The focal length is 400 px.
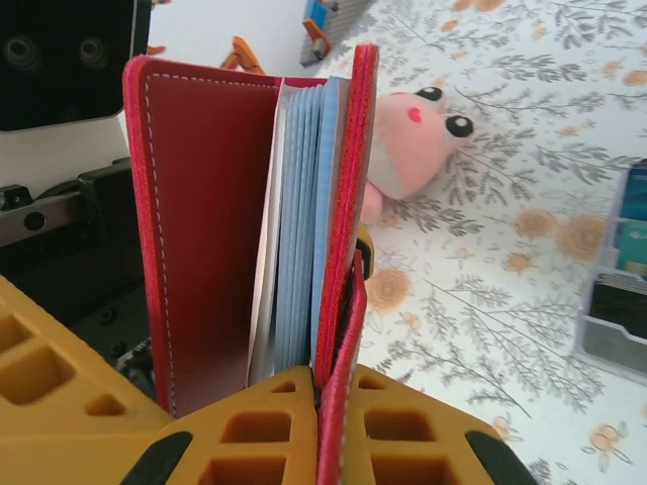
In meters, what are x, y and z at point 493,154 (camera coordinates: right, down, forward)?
(0.168, -0.087, 0.395)

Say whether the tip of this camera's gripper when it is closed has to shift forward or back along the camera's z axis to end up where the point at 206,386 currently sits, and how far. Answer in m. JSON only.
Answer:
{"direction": "forward", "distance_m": 0.019}

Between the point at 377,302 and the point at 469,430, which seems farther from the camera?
the point at 377,302

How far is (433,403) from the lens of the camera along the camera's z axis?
0.236 feet

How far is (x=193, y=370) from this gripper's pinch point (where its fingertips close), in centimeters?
3.9

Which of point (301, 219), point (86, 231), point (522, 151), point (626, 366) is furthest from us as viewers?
point (522, 151)

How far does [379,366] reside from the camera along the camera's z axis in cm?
35.6

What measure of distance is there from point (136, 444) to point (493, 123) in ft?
1.419

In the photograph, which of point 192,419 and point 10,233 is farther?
point 10,233

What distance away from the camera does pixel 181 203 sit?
91mm

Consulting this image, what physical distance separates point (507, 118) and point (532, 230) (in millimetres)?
135

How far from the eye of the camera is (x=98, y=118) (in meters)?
0.131

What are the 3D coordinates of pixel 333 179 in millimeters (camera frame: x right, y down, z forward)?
(2, -12, 76)

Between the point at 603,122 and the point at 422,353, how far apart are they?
257 mm

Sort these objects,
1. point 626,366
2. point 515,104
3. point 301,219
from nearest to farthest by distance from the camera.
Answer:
point 301,219
point 626,366
point 515,104

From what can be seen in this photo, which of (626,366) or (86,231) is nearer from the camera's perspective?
(86,231)

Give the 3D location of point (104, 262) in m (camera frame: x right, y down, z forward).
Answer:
(-0.077, 0.007, 0.138)

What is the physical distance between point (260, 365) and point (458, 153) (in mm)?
377

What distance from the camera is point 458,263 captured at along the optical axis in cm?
36.1

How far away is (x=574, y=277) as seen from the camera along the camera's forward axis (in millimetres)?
302

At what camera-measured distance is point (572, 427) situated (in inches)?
10.26

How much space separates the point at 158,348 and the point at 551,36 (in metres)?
0.498

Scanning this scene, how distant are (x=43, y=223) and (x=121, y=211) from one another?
0.075 feet

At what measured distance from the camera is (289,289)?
0.090m

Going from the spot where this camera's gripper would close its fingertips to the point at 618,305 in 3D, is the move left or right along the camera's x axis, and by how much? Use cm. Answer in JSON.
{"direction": "right", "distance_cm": 18.0}

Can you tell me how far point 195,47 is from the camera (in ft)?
2.015

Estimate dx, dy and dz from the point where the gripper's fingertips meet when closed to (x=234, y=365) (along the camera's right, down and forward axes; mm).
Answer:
(-27, 3, 25)
